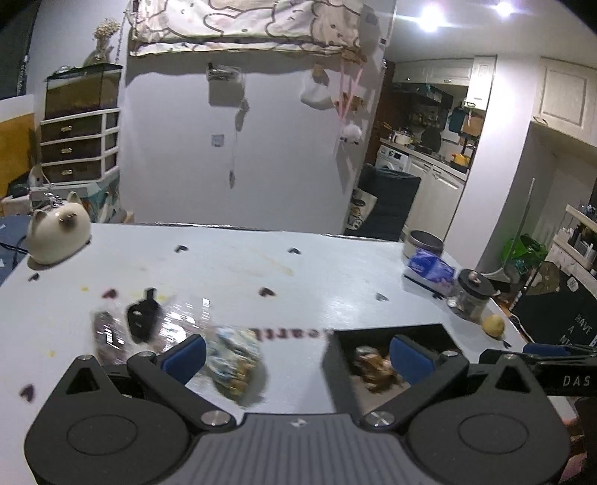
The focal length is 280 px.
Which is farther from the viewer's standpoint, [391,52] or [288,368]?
[391,52]

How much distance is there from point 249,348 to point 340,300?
240 millimetres

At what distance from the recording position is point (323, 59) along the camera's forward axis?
0.92 metres

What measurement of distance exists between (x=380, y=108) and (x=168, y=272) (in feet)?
10.96

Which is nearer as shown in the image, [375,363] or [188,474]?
[188,474]

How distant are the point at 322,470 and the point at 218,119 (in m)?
1.24

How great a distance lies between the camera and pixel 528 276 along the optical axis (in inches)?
55.43

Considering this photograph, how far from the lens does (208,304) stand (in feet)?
1.47

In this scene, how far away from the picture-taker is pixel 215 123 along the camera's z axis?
1.03 m

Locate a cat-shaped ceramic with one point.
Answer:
(58, 234)

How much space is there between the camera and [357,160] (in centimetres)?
123.0

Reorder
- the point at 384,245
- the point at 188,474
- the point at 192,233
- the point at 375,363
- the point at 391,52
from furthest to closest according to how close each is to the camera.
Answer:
the point at 391,52, the point at 384,245, the point at 192,233, the point at 375,363, the point at 188,474

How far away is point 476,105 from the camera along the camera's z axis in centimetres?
153.1

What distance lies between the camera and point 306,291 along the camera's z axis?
526 millimetres

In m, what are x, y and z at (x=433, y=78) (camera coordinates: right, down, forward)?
(1.339, -1.883, 2.009)

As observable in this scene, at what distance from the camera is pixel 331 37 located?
2.746 ft

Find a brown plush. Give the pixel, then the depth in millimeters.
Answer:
(373, 367), 348 millimeters

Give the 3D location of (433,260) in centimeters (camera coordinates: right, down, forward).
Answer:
(32.1, -2.3, 60.2)

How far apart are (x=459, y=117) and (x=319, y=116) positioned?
7.063 feet

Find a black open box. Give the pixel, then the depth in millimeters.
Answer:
(388,329), 374 millimeters
